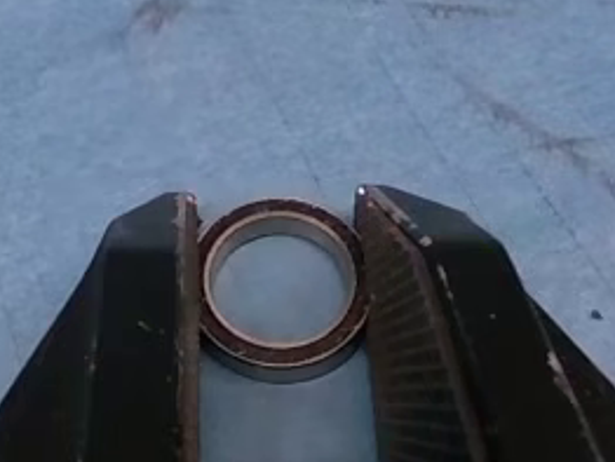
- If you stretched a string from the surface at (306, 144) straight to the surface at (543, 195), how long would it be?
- The distance is about 3.0 cm.
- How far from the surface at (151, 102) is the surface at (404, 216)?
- It comes to 4.4 cm.
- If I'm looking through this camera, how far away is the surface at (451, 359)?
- It's 7.5 cm away.
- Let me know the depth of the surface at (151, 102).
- It's roughly 12.2 cm from the lens.
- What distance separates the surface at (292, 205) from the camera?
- 10.9 cm from the camera.
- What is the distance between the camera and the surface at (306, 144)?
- It's about 11.9 cm away.
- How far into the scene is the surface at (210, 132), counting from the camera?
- 12.0 cm.
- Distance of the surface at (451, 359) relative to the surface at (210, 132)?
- That's roughly 5.6 cm.
